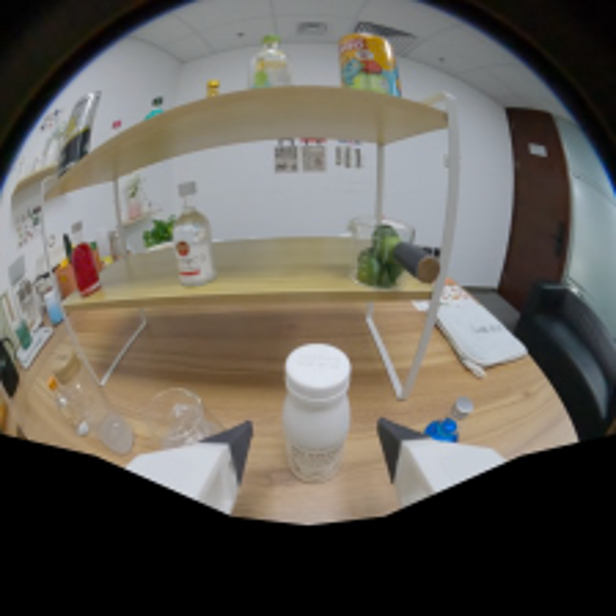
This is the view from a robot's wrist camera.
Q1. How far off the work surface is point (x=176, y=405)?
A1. 2.2 inches

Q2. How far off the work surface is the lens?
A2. 9.7 inches

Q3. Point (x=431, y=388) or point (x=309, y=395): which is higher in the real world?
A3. Point (x=309, y=395)

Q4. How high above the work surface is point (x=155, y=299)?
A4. 6.2 inches

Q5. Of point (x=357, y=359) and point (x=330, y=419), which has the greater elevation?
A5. Point (x=330, y=419)

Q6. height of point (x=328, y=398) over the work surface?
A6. 5.5 inches

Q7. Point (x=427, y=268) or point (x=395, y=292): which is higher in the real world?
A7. Point (x=427, y=268)

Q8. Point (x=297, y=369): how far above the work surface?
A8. 5.9 inches

